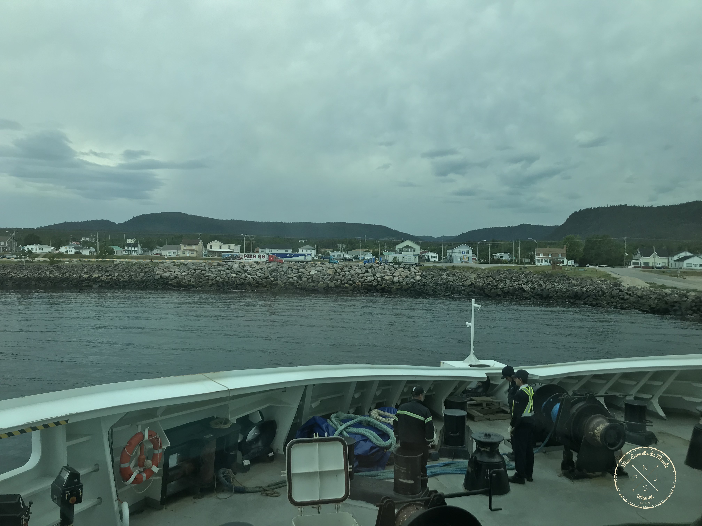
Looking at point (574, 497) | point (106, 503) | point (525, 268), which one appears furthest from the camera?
point (525, 268)

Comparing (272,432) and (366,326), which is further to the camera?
(366,326)

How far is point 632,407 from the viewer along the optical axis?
18.2 ft

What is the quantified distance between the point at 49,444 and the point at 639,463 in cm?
508

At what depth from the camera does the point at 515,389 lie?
4.75m

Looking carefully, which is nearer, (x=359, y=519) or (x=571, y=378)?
(x=359, y=519)

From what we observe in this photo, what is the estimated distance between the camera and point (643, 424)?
546cm

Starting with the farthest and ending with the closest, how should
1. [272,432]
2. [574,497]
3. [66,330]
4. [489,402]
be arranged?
[66,330], [489,402], [272,432], [574,497]

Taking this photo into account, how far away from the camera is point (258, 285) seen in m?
55.7

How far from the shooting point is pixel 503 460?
14.0 ft

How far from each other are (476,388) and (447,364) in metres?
0.98

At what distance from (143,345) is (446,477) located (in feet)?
67.0

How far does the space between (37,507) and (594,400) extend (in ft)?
15.2

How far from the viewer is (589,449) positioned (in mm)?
4477

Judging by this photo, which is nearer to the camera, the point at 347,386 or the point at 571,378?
the point at 347,386

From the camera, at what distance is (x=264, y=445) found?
4875 millimetres

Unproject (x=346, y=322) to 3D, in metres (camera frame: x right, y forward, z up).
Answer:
(-0.31, 30.58, -3.88)

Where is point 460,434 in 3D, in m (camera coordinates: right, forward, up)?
(1.23, 5.28, -1.92)

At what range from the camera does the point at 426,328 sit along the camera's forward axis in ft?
95.6

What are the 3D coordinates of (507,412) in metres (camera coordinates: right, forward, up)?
(2.21, 6.64, -2.12)

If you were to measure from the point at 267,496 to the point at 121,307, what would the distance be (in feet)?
116

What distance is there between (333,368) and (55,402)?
9.20 ft

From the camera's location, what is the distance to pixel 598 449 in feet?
14.8
